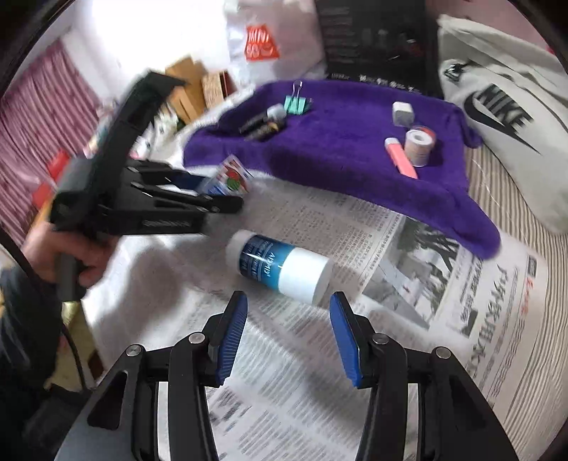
[request] Pixel 454,172 or pixel 143,294: which one is nearer the camera?
[reply] Pixel 454,172
[request] Pixel 158,143 or pixel 452,127: which one is nearer the camera?
[reply] Pixel 452,127
[request] Pixel 151,88 or pixel 160,379: which one is nearer the camera?
[reply] Pixel 160,379
[request] Check whether the distance from the camera to pixel 320,368 exceeds 60 mm.
[reply] Yes
[request] How far is pixel 143,294 to pixel 158,143?
[reply] 1031 mm
[request] Measure how far pixel 320,368 and pixel 452,127 are from each other.
[reply] 290 mm
